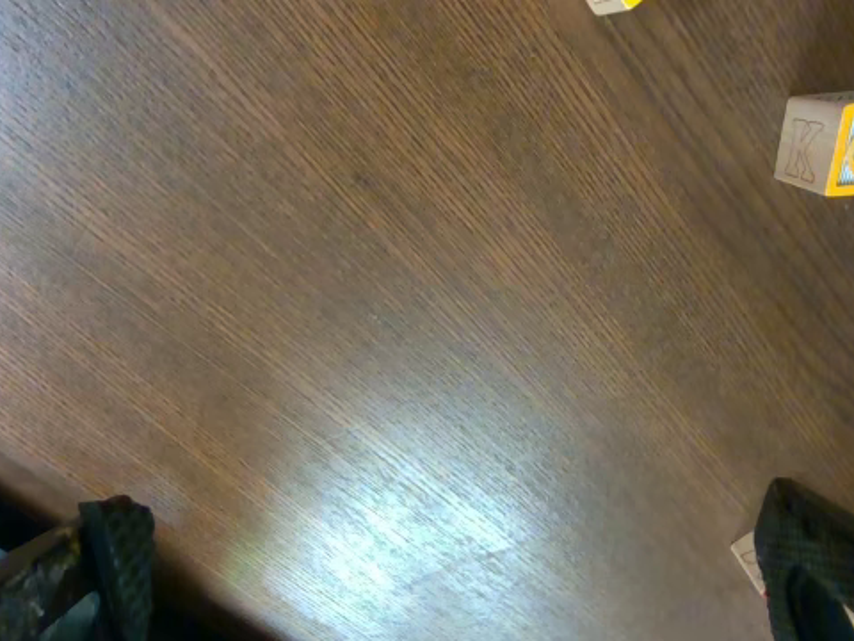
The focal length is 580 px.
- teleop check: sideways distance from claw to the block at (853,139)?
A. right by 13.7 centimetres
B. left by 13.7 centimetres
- A.
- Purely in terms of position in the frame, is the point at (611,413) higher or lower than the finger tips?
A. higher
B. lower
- A.
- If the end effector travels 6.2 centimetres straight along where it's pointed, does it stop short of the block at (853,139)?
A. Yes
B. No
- A.
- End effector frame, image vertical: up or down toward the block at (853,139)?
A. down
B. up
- B.
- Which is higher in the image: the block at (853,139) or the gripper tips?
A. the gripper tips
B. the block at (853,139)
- B.
